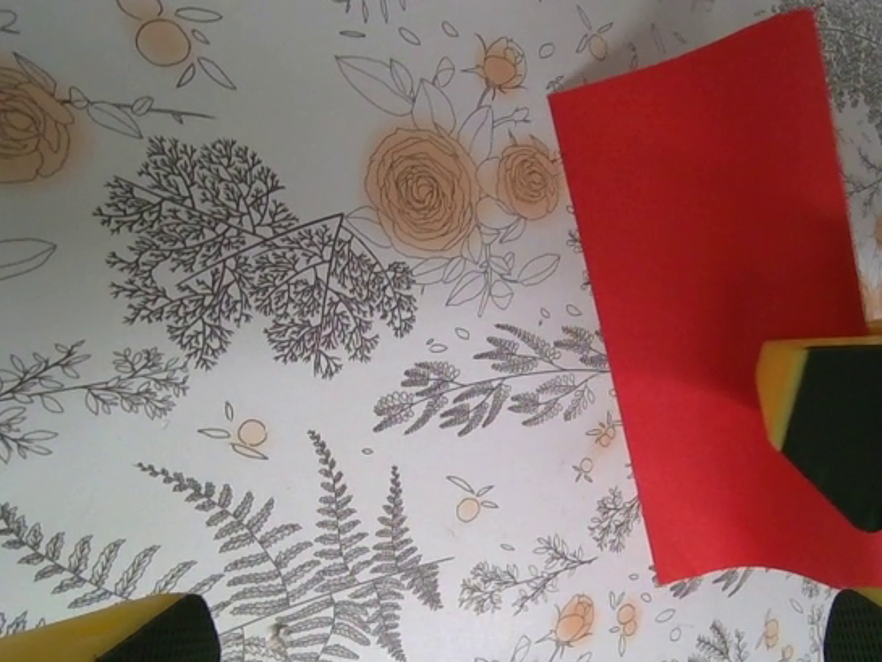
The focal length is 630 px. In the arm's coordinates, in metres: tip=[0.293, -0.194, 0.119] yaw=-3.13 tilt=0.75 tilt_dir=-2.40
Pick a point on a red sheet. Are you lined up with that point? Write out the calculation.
Red sheet: pixel (712, 290)
Going straight down, the gripper lands at: (309, 520)
Error right in the picture ≈ 0.141 m
Error up in the picture ≈ 0.073 m
Picture right, in the arm's axes = (cos(yaw), sin(yaw)) = (cos(-3.13), sin(-3.13)) = (-1.000, -0.012)
Picture up, in the arm's axes = (-sin(yaw), cos(yaw)) = (0.012, -1.000)
Move = error right * picture right + error up * picture up = 0.141 * (-1.000, -0.012) + 0.073 * (0.012, -1.000) = (-0.140, -0.075) m
New position = tip + move = (0.293, -0.194) + (-0.140, -0.075) = (0.153, -0.269) m
Distance to move = sqrt((-0.140)^2 + (-0.075)^2) = 0.159 m
Lined up (within 0.02 m)? 0.159 >= 0.02, so no
